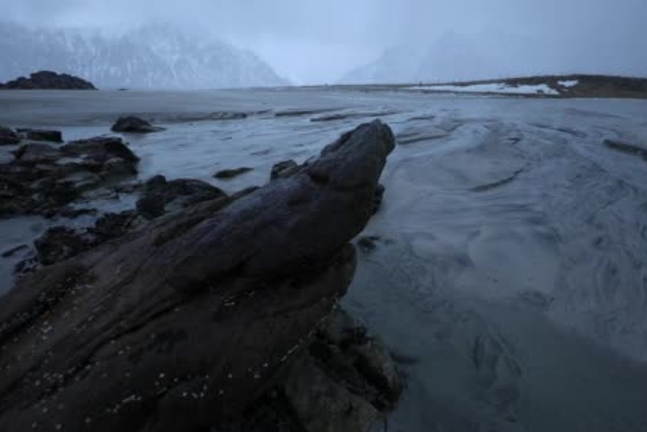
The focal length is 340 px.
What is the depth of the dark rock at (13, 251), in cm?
402.0
